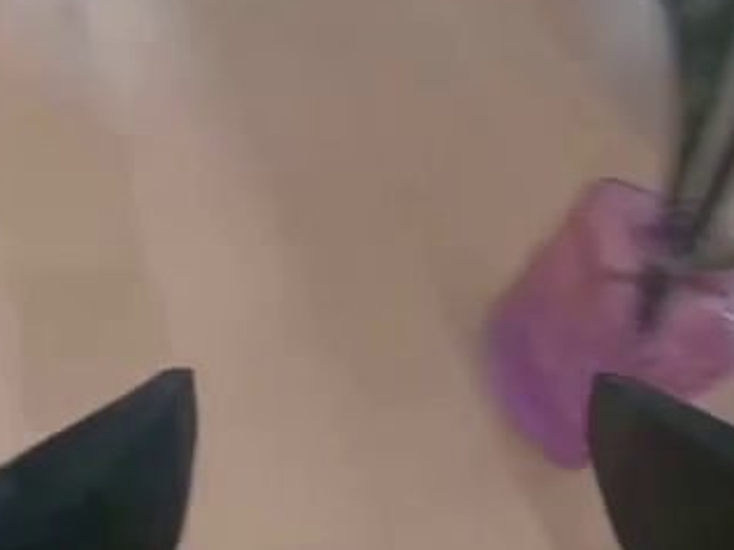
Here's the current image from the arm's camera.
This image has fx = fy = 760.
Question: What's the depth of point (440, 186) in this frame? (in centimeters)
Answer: 30.7 cm

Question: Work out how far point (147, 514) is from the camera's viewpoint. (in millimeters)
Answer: 89 mm

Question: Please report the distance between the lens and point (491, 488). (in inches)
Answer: 9.3 in

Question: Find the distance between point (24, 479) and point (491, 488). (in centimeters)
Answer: 18.8 cm

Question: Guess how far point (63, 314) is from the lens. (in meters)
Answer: 0.227 m

